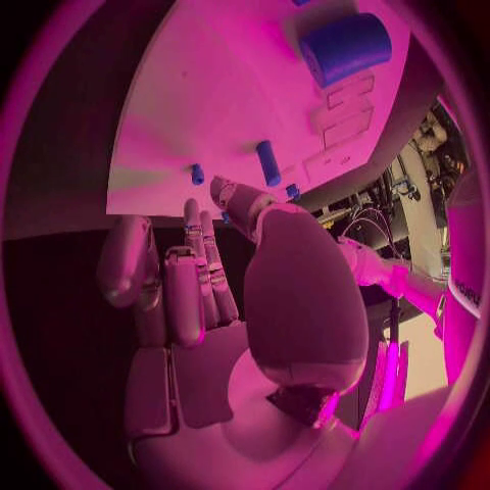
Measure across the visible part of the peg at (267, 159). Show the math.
Actual size ≈ 4.2 cm
Edge pixels: (261, 141), (275, 185)
Size in the image = √((275 - 261)² + (185 - 141)²) = 46 px
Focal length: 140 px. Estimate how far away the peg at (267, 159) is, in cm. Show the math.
Distance = focal length × actual size / size in the image = 140 × 4.2 / 46 = 12.8 cm
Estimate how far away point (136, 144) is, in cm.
8.0
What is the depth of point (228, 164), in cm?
15.3
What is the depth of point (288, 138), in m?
0.141
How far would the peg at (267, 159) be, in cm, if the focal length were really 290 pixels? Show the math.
Distance = focal length × actual size / size in the image = 290 × 4.2 / 46 = 26.5 cm
